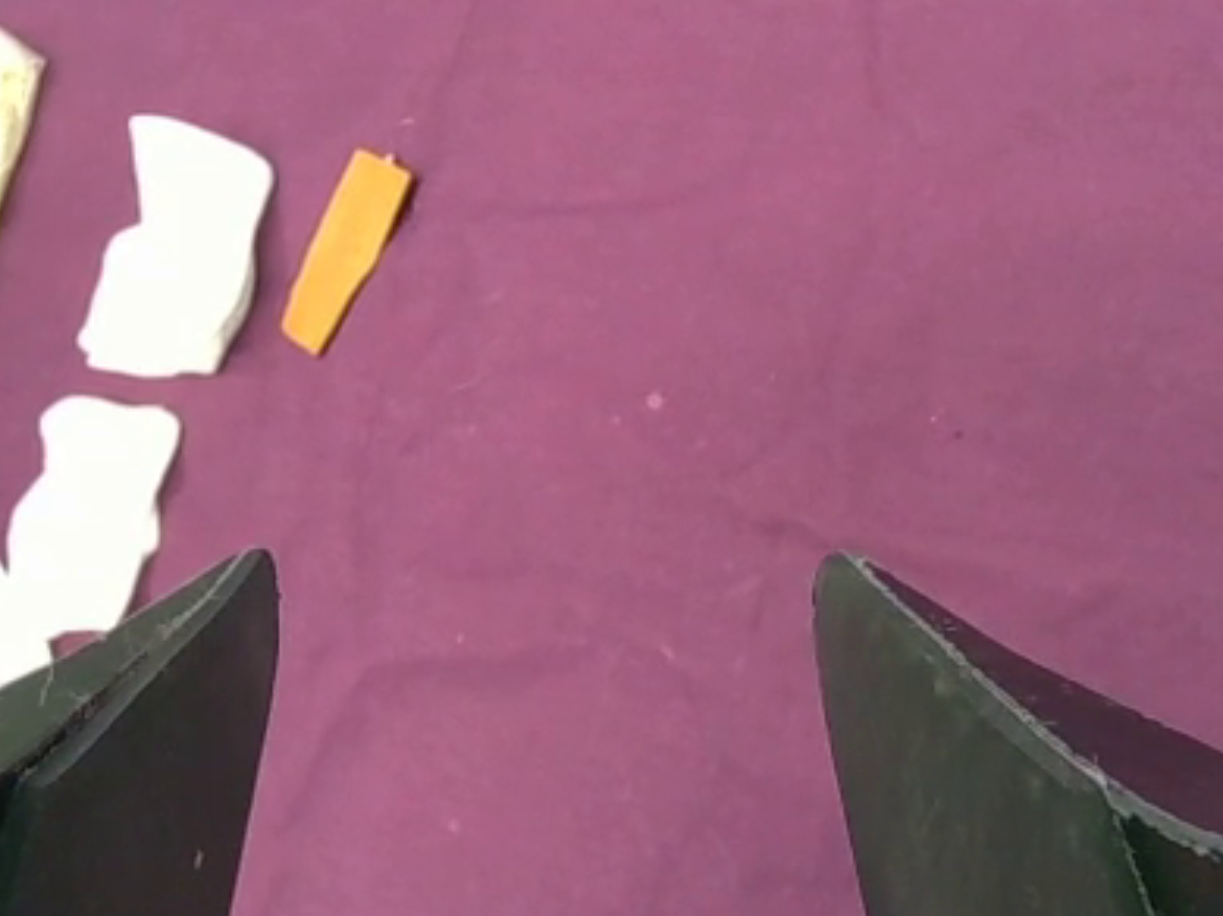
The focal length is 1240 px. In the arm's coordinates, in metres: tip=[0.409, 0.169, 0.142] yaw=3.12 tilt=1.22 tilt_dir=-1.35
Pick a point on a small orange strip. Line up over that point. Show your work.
Small orange strip: pixel (365, 205)
Where the gripper would land: (884, 659)
Error right in the picture: about -0.134 m
Error up in the picture: about 0.130 m
Picture right, in the arm's axes = (cos(yaw), sin(yaw)) = (cos(3.12), sin(3.12)) = (-1.000, 0.022)
Picture up, in the arm's axes = (-sin(yaw), cos(yaw)) = (-0.022, -1.000)
Move = error right * picture right + error up * picture up = -0.134 * (-1.000, 0.022) + 0.130 * (-0.022, -1.000) = (0.131, -0.133) m
New position = tip + move = (0.409, 0.169) + (0.131, -0.133) = (0.540, 0.036) m
Distance to move = sqrt(0.131^2 + (-0.133)^2) = 0.187 m
Lined up already (within 0.02 m)? 0.187 >= 0.02, so no
